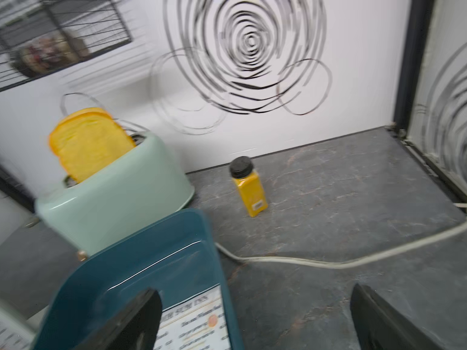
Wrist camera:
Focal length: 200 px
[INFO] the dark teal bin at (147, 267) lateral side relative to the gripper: Left
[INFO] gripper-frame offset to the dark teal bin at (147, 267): Left: 20.2 cm; down: 21.0 cm; forward: 20.3 cm
